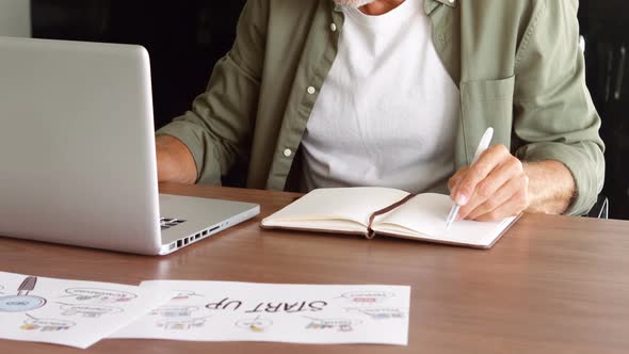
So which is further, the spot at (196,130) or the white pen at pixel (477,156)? The spot at (196,130)
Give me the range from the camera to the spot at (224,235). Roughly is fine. Roughly 1.7 m
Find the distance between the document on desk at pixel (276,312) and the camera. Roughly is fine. Roughly 1.4 m
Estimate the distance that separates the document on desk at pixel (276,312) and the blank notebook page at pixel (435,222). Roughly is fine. Roughly 0.3 m
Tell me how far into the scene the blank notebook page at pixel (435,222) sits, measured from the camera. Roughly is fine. Roughly 1.7 m
